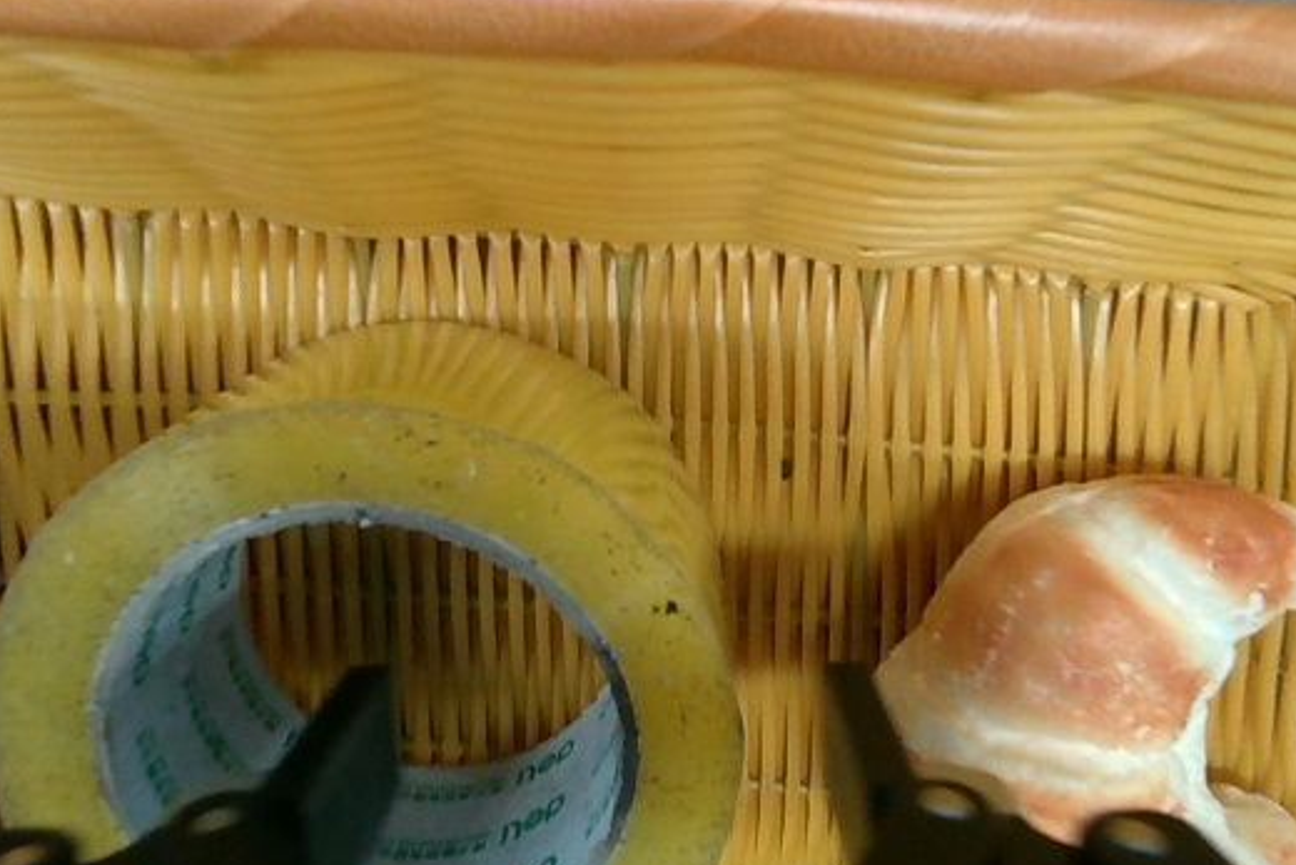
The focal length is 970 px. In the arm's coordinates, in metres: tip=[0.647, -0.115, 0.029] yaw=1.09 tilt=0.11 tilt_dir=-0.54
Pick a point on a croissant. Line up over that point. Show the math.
Croissant: pixel (1105, 644)
Where the gripper would land: (609, 696)
Offset right in the picture ≈ 0.078 m
Offset up in the picture ≈ 0.016 m
Picture right, in the arm's axes = (cos(yaw), sin(yaw)) = (cos(1.09), sin(1.09)) = (0.462, 0.887)
Picture up, in the arm's axes = (-sin(yaw), cos(yaw)) = (-0.887, 0.462)
Move = offset right × picture right + offset up × picture up = 0.078 × (0.462, 0.887) + 0.016 × (-0.887, 0.462) = (0.022, 0.077) m
Target = tip + move = (0.647, -0.115) + (0.022, 0.077) = (0.669, -0.038) m
Length of the move = √(0.022² + 0.077²) = 0.080 m
Lined up already (within 0.02 m)? 0.080 ≥ 0.02, so no
